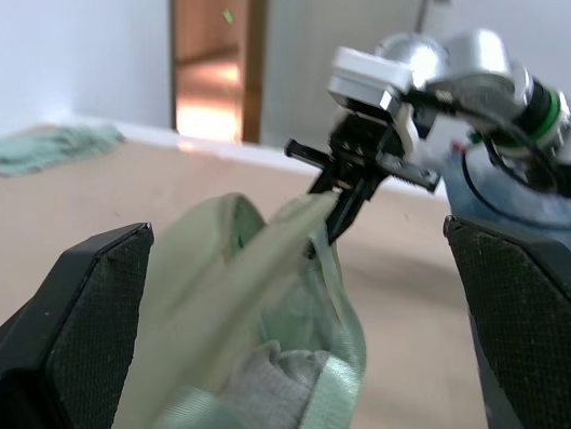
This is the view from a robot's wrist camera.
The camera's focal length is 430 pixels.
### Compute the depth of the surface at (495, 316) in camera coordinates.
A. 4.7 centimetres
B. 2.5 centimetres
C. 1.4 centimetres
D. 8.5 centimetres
D.

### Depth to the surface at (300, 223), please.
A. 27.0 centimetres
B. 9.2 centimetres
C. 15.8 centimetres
A.

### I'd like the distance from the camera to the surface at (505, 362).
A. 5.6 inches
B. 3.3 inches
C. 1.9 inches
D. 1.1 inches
B.

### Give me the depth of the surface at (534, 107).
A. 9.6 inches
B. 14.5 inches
B.

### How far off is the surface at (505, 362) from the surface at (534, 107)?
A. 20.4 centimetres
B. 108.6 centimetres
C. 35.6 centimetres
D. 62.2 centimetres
C.

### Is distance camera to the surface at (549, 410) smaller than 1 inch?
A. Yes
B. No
B.

